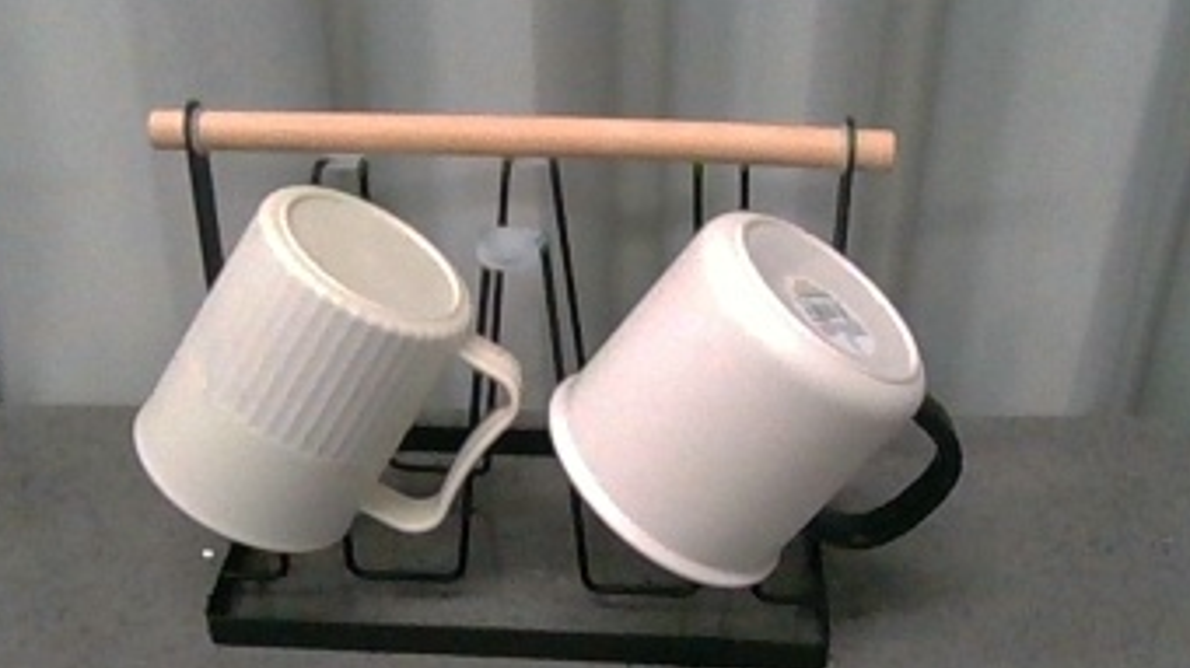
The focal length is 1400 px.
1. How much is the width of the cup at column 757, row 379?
Probably around 11.3 centimetres.
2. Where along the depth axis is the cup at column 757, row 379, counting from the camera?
I'd estimate 40.2 centimetres.
